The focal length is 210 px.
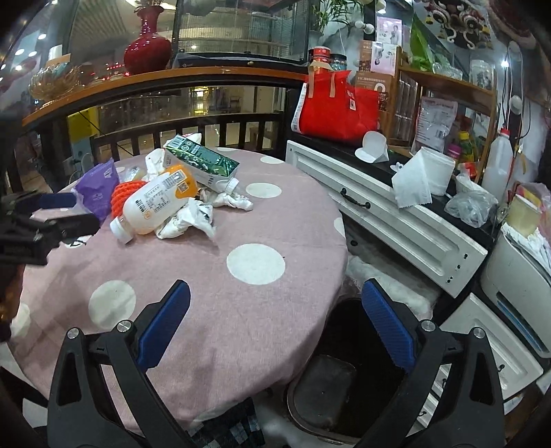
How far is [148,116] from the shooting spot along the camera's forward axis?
96.8 cm

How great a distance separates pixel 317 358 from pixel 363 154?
63.1 centimetres

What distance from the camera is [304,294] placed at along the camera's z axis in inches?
8.52

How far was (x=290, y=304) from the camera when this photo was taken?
0.205m

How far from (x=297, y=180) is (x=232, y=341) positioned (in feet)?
1.241

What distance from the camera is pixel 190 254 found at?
253 millimetres

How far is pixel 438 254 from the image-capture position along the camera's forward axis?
0.387m

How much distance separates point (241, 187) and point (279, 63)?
643 mm

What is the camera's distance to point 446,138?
454 mm

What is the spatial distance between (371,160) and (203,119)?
103.6cm

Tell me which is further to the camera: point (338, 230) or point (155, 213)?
point (338, 230)

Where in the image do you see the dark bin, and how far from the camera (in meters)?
(344, 376), 0.496 meters

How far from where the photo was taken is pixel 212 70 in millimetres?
531

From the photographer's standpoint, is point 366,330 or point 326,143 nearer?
point 366,330

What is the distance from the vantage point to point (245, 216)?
0.334m

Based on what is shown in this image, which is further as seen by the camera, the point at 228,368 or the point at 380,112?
the point at 380,112

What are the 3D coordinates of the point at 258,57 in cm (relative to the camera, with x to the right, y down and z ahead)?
(-7.5, -66.9, 65.7)

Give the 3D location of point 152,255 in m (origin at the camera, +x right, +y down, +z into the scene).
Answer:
(-0.164, 0.042, 0.243)
